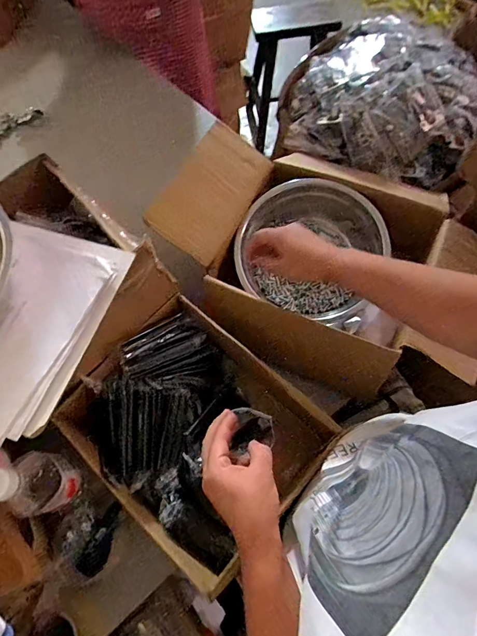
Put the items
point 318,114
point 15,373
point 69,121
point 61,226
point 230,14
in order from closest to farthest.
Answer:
1. point 15,373
2. point 61,226
3. point 318,114
4. point 69,121
5. point 230,14

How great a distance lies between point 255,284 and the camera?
64.6cm

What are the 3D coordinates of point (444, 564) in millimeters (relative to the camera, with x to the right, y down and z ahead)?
(132, 158, 237)

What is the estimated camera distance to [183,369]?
22.27 inches

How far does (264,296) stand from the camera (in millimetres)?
645

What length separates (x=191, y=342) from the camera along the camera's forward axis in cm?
57.9

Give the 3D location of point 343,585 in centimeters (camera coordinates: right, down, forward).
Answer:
(7.8, 19.8, 27.4)

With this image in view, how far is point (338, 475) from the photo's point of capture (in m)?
0.392

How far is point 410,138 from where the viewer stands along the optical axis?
2.355ft

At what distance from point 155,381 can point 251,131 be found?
198.5cm

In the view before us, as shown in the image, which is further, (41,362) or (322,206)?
(322,206)

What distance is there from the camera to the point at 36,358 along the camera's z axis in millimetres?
392

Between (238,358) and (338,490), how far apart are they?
0.958 ft

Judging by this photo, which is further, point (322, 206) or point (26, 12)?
point (26, 12)

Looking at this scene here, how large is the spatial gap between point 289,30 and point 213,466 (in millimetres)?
1975

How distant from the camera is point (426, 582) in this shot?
24.0 centimetres

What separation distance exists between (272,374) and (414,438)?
21.0 cm

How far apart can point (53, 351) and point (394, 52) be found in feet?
2.964

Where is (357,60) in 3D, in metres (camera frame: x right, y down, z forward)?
(0.261, -0.564, 0.809)

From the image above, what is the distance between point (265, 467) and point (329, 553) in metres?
0.105

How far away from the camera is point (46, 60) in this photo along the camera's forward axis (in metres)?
1.152

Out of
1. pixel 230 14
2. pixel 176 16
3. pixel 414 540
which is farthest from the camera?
pixel 230 14

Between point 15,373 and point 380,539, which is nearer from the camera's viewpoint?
point 380,539
